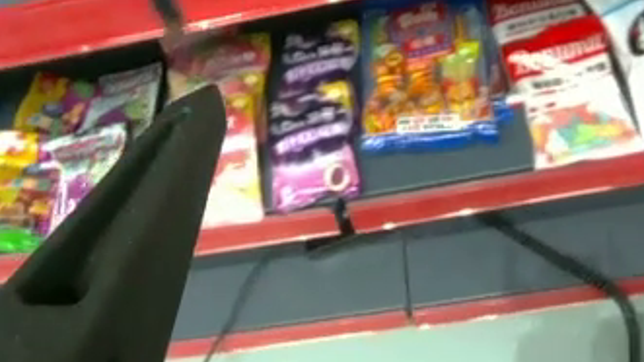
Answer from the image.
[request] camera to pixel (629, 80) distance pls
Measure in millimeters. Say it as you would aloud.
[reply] six hundred seventy-six millimetres
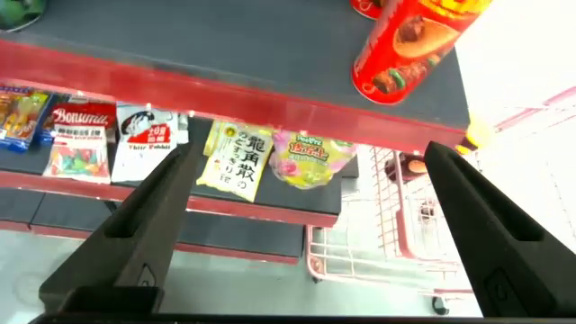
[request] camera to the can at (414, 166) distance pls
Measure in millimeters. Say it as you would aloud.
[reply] five hundred eighty-eight millimetres
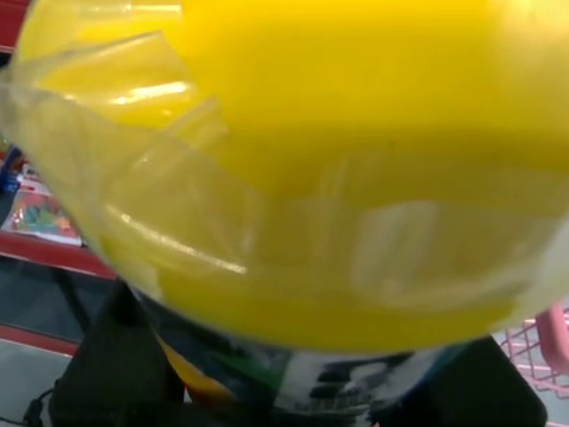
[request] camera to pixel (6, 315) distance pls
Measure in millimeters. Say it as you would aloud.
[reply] nine hundred eighty-three millimetres
